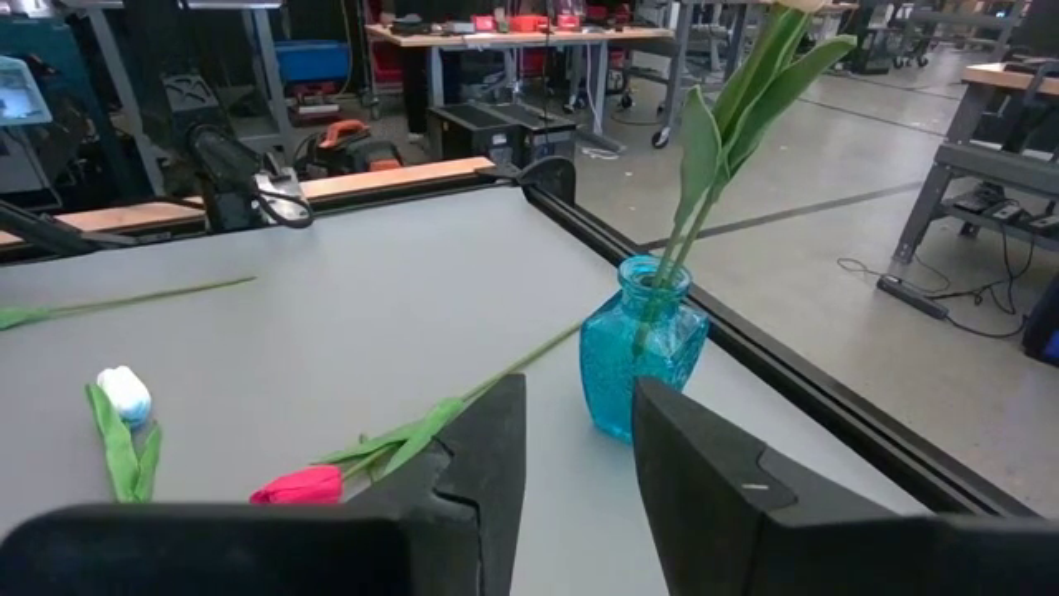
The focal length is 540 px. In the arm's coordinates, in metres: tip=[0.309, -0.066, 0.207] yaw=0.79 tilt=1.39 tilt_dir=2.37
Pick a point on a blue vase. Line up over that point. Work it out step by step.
Blue vase: at (644, 348)
Spot straight below the gripper: below the image
Offset right in the image: about 0.054 m
Offset up in the image: about 0.181 m
Image right, in the arm's axes = (cos(yaw), sin(yaw)) = (cos(0.79), sin(0.79)) = (0.704, 0.710)
Image up, in the arm's axes = (-sin(yaw), cos(yaw)) = (-0.710, 0.704)
Move = offset right * image right + offset up * image up = 0.054 * (0.704, 0.710) + 0.181 * (-0.710, 0.704) = (-0.090, 0.166) m
New position = tip + move = (0.309, -0.066) + (-0.090, 0.166) = (0.219, 0.100) m
Length of the move = sqrt((-0.090)^2 + 0.166^2) = 0.189 m
Lined up to begin with (within 0.02 m)? 0.189 >= 0.02, so no
